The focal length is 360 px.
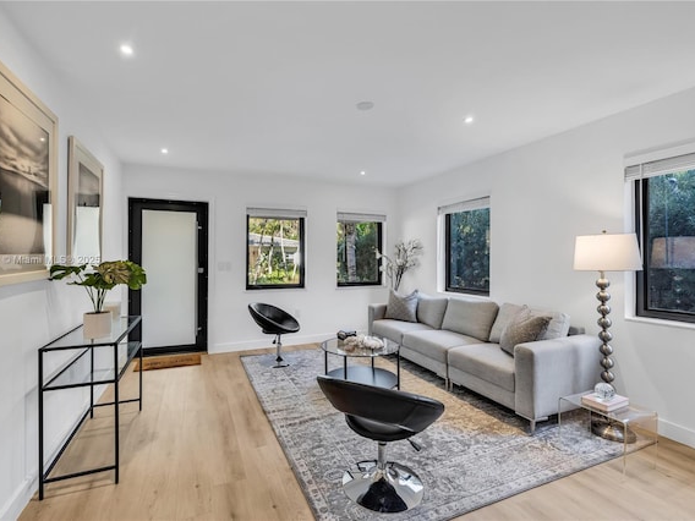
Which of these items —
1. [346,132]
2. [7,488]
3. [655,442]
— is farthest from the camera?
[346,132]

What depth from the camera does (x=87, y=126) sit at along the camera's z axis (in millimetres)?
3028

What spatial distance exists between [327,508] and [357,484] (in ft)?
0.79

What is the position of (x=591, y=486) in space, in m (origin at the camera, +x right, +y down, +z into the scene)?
(1.41, 1.31, 2.17)

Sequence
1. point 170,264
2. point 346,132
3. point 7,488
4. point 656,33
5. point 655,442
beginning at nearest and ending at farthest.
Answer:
point 7,488, point 656,33, point 655,442, point 346,132, point 170,264

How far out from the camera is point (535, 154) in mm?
3815

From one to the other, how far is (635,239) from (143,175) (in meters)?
5.15

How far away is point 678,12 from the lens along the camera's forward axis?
6.15ft

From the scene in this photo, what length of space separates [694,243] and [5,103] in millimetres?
4359

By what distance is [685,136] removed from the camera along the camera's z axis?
2705 mm

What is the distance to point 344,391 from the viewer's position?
174 cm

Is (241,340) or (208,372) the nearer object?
(208,372)

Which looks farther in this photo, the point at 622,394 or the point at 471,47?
the point at 622,394

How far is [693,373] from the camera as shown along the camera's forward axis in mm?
2658

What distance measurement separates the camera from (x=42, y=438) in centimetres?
191

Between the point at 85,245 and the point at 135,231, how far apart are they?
189 centimetres

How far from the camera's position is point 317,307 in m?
5.62

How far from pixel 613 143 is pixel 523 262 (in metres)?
1.35

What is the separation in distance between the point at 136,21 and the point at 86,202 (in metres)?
1.67

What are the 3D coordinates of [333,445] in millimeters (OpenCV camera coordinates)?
(-101, 1288, 2533)

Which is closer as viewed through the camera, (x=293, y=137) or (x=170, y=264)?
(x=293, y=137)

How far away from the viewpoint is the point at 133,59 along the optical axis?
7.19 feet

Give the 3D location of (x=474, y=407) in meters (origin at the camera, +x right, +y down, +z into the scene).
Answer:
(1.10, 1.28, 3.22)
